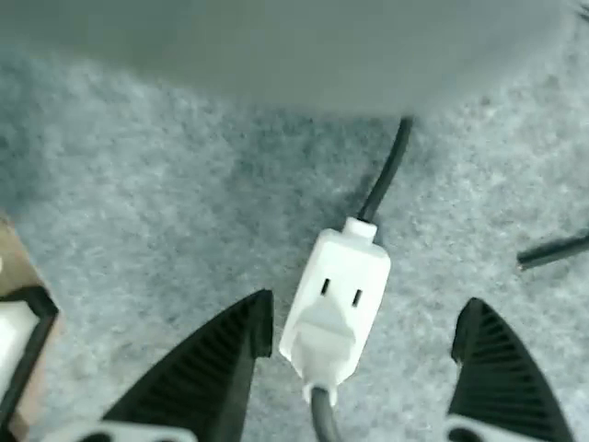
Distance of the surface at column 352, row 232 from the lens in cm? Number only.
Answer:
14.8
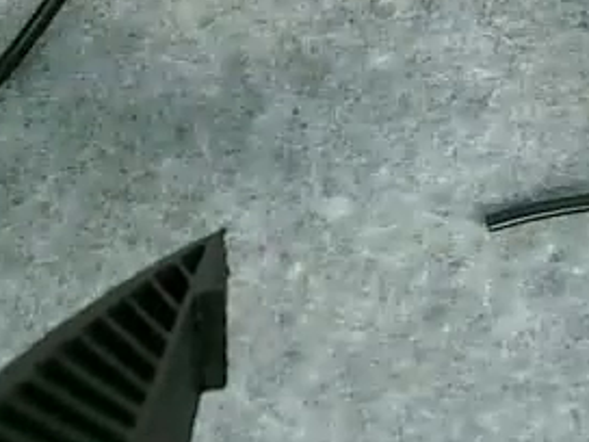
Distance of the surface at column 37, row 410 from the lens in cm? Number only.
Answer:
9.8
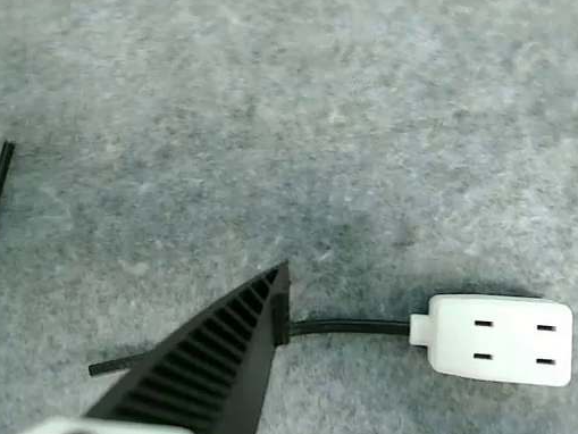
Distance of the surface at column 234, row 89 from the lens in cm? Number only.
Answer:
21.8
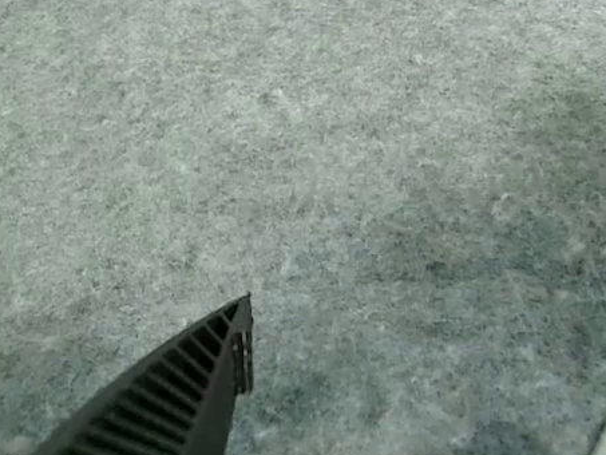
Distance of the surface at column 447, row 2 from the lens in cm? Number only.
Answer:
28.3
